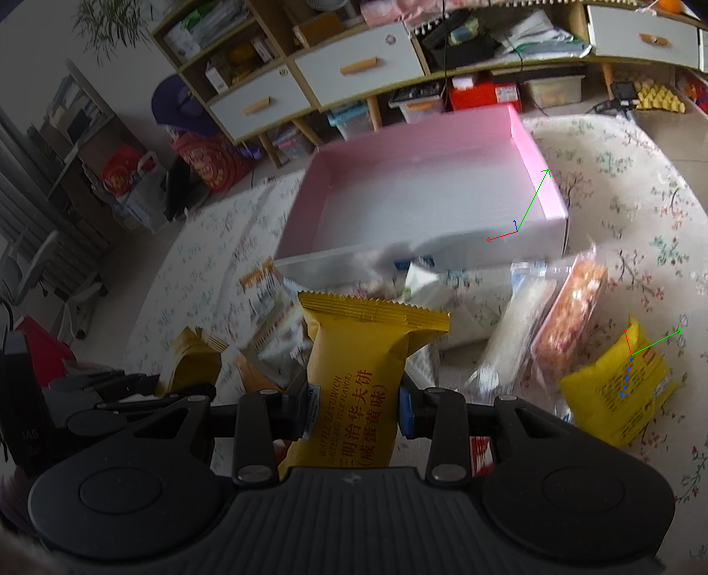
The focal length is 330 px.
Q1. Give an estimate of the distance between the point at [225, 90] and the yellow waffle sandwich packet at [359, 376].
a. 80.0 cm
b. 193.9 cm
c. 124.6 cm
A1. c. 124.6 cm

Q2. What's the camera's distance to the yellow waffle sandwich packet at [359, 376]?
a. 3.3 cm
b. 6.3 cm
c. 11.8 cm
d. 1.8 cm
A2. c. 11.8 cm

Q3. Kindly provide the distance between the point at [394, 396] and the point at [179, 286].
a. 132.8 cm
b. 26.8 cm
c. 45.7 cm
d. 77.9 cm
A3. c. 45.7 cm

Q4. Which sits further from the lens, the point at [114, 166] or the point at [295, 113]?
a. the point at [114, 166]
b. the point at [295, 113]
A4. a. the point at [114, 166]

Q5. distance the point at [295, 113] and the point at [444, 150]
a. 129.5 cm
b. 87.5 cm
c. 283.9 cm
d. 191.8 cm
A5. b. 87.5 cm

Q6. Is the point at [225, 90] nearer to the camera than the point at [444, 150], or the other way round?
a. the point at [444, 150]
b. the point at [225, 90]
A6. a. the point at [444, 150]

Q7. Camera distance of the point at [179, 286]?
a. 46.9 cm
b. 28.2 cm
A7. a. 46.9 cm

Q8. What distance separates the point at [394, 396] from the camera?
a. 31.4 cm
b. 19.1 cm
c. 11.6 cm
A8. c. 11.6 cm

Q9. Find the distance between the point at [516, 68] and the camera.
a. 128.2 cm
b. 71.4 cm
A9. b. 71.4 cm

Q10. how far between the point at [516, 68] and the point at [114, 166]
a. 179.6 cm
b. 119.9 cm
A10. a. 179.6 cm

